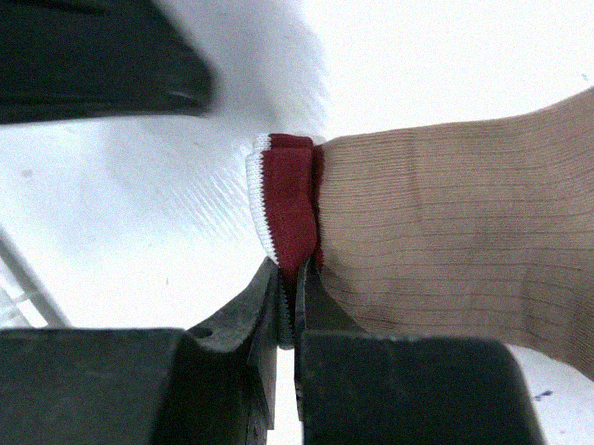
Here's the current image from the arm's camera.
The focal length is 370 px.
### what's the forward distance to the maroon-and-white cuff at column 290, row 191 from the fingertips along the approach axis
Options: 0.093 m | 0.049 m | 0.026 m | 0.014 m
0.014 m

